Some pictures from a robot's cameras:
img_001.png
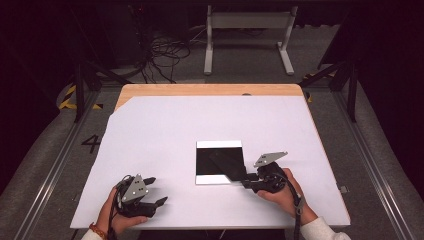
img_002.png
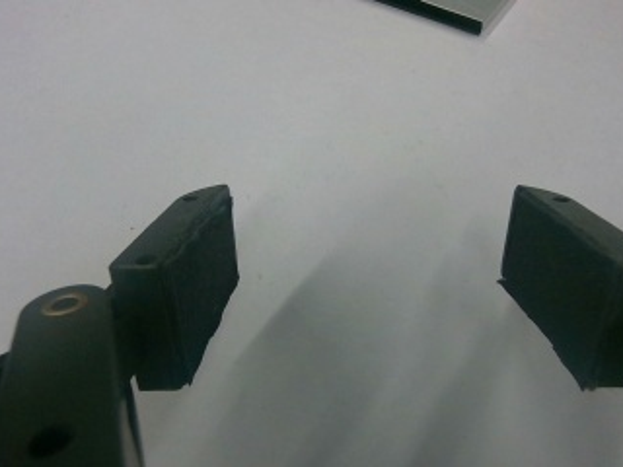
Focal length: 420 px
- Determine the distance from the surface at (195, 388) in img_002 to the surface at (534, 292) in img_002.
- About 86mm apart.
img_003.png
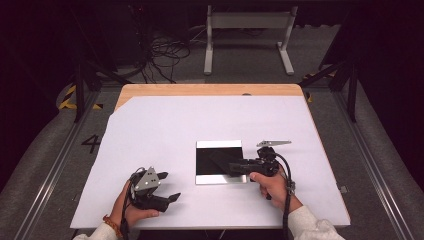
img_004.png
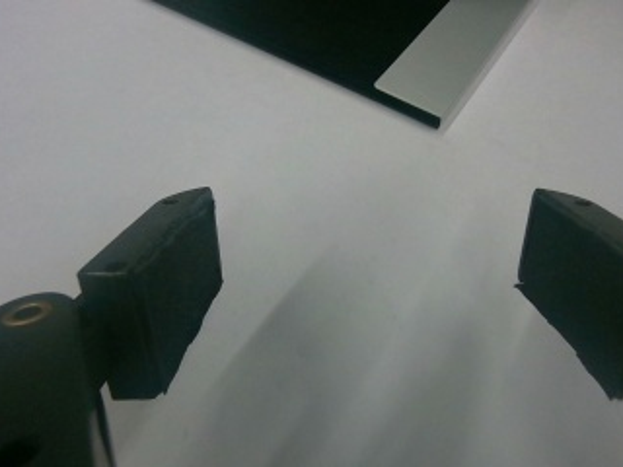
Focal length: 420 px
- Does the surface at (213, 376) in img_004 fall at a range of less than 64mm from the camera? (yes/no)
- No
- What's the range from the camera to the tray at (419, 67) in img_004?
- Maybe 171mm.
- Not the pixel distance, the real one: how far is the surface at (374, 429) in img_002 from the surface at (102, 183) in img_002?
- Roughly 120mm in a straight line.
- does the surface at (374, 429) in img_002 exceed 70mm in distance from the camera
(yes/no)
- Yes
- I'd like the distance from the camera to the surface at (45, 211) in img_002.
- Depth: 150mm.
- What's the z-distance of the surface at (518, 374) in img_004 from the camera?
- It's roughly 108mm from the lens.
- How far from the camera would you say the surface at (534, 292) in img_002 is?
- Depth: 89mm.
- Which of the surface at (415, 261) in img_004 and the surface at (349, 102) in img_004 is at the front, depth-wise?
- It looks like the surface at (415, 261) in img_004 is nearer.
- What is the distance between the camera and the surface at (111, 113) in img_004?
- Maybe 166mm.
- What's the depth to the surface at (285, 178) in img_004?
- Estimated at 146mm.
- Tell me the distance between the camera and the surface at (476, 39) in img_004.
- 178mm.
